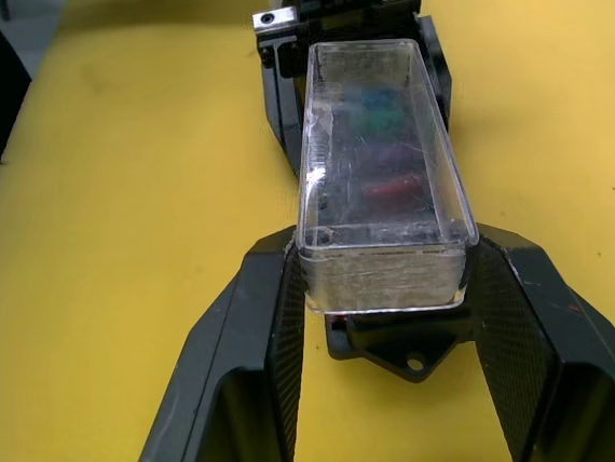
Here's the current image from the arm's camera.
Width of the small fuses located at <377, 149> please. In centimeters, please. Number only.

3.6

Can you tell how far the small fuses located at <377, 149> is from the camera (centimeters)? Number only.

10.9

